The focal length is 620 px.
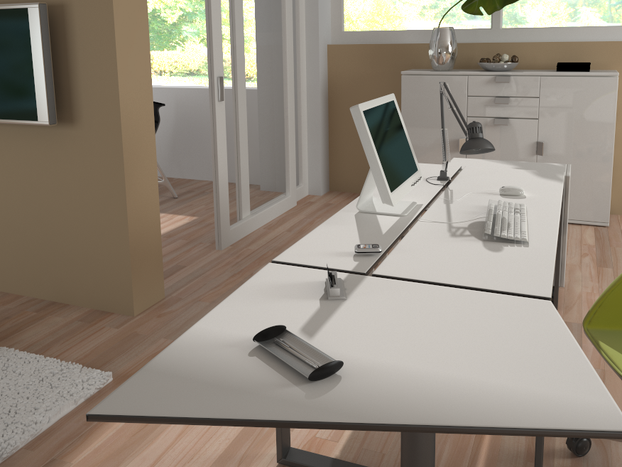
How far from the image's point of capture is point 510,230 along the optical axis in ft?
6.89

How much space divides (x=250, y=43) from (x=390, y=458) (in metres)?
2.96

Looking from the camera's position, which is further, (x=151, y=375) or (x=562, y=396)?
(x=151, y=375)

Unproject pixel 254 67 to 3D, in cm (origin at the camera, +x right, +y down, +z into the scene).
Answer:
(-40, -117, 430)

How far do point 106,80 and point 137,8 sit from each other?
38cm

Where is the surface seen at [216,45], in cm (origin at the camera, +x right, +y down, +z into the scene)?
(-59, -117, 378)

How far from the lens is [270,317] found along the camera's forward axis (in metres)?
1.56

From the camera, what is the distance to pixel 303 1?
4991mm

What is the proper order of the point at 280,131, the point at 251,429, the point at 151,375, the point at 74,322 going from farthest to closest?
the point at 280,131
the point at 74,322
the point at 251,429
the point at 151,375

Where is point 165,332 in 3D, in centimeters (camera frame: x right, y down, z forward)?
(-69, 46, 306)

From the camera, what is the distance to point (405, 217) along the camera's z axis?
2.34 metres

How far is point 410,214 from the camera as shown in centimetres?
238

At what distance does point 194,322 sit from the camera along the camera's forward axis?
3153 mm

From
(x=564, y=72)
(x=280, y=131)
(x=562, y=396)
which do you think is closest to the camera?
(x=562, y=396)

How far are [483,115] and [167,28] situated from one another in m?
9.12

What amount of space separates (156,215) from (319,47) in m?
2.47

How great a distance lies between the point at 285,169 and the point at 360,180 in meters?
0.83

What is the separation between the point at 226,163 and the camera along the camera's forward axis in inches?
160

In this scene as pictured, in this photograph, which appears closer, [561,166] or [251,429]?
[251,429]

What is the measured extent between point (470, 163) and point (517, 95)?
138 centimetres

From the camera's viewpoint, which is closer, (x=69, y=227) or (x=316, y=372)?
(x=316, y=372)

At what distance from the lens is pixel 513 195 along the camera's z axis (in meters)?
2.62

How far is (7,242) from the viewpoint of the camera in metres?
3.45
